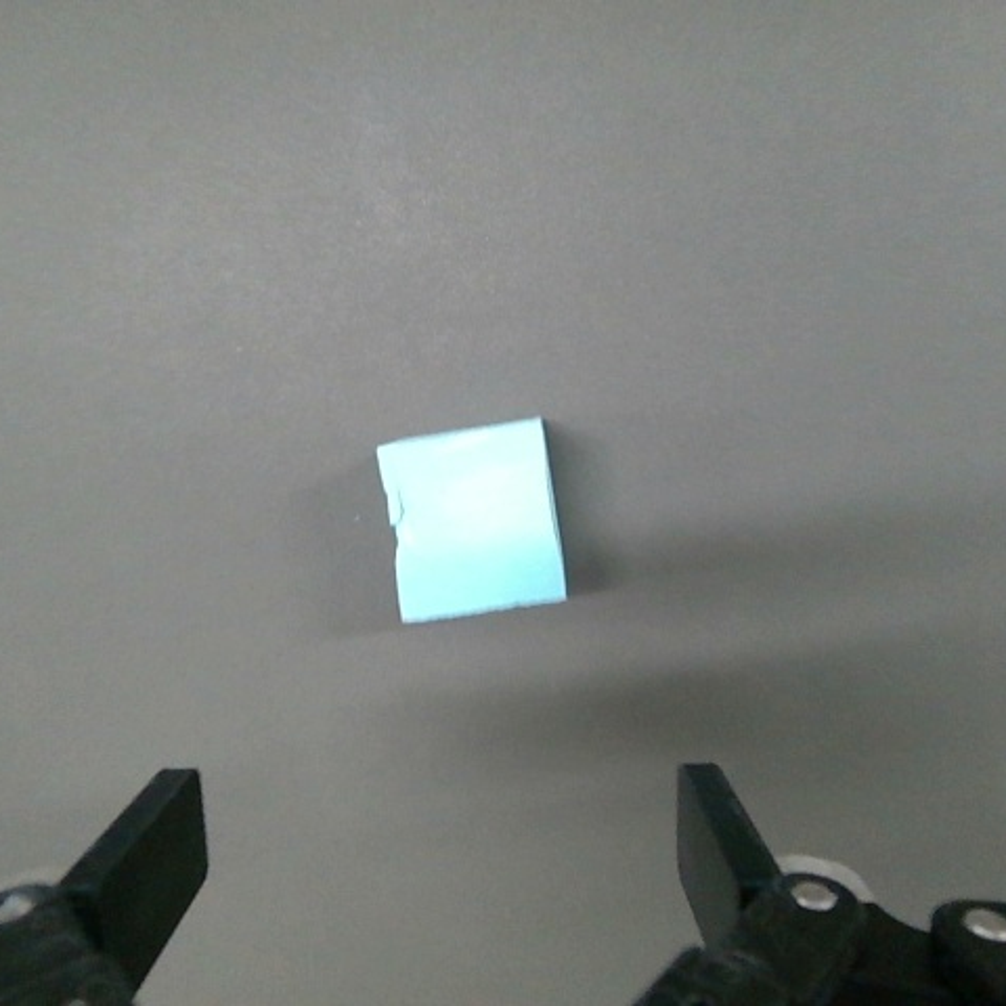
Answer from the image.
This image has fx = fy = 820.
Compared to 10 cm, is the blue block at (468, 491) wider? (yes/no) No
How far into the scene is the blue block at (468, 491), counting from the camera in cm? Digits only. 27.0
